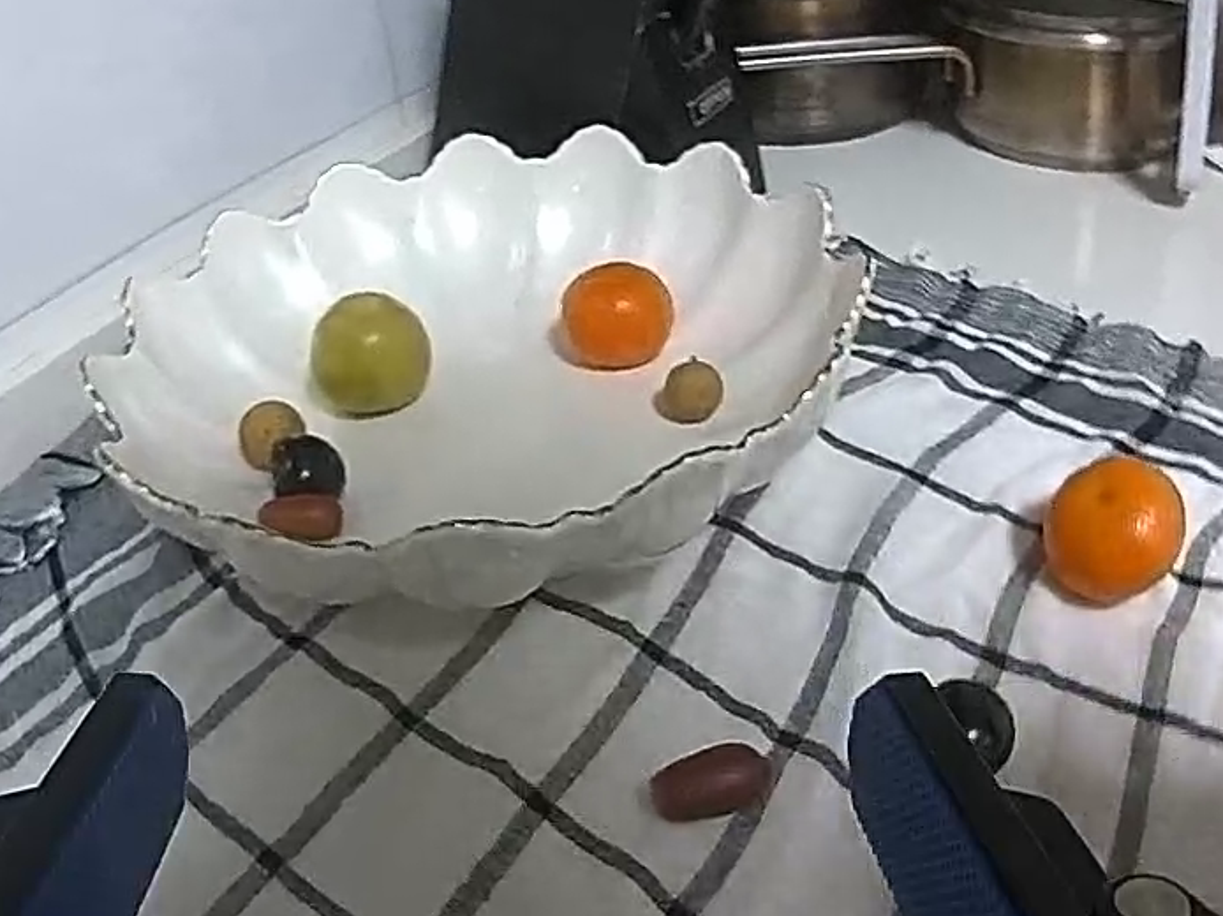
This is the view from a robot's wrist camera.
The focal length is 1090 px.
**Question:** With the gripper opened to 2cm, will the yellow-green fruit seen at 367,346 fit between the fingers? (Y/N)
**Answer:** N.

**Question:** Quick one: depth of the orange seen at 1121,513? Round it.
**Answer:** 29cm.

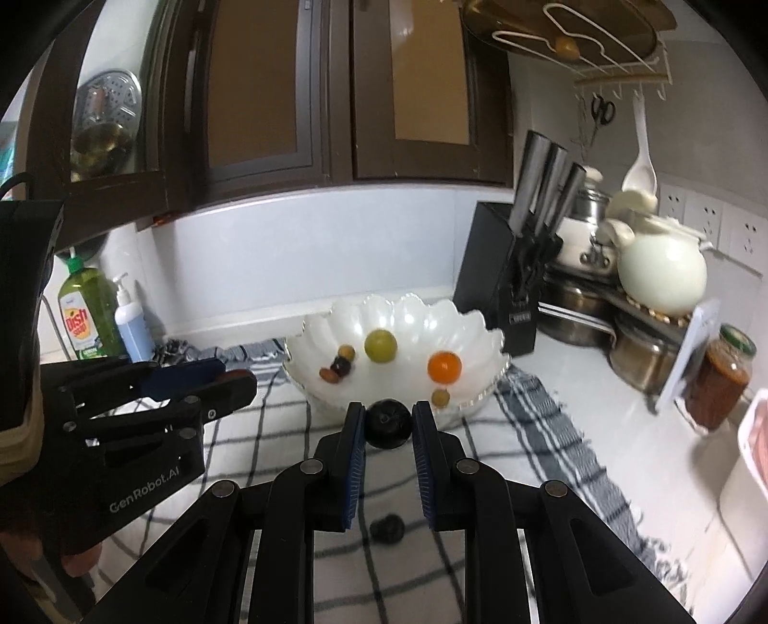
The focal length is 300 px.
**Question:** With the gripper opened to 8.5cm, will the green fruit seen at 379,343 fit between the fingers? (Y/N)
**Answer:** Y.

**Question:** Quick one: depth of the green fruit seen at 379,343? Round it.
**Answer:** 42cm.

